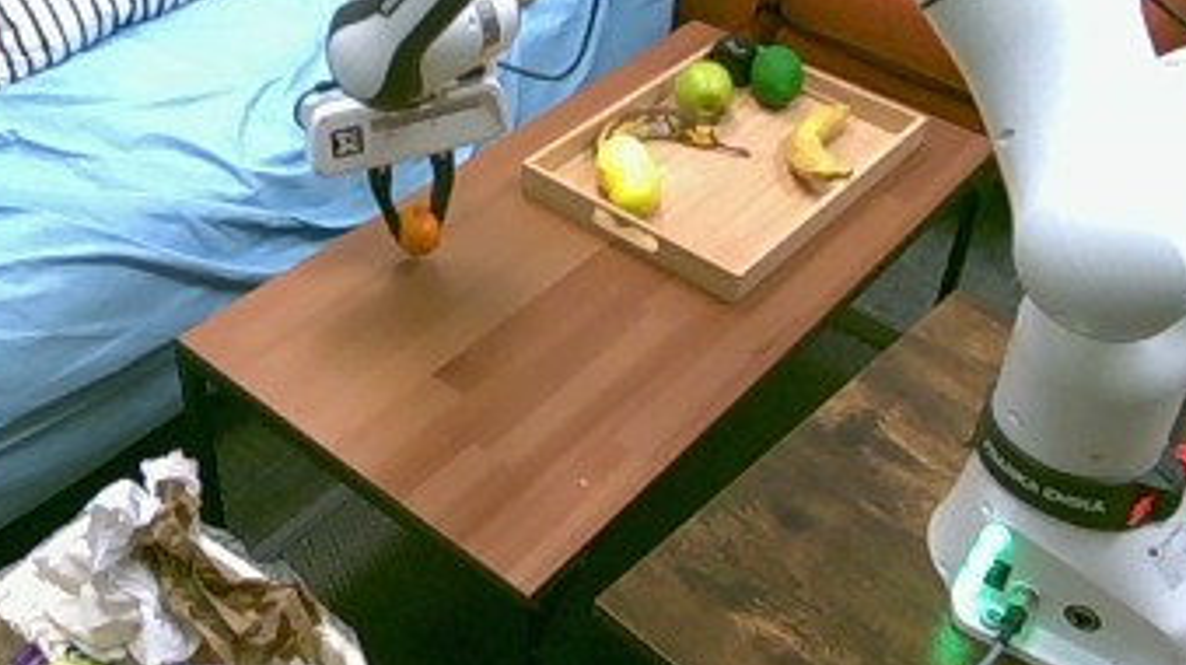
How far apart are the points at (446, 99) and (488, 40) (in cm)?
15.3
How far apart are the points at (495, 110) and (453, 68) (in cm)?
19.0
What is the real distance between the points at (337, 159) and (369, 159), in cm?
3.1
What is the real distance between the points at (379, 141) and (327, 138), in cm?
5.3
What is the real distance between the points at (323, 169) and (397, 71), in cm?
23.3
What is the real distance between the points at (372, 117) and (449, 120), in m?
0.08
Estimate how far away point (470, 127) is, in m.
1.37
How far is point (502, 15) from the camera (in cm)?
120.1
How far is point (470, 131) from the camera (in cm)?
136.9
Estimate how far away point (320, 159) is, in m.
1.33
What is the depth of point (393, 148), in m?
1.35
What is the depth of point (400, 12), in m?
1.11
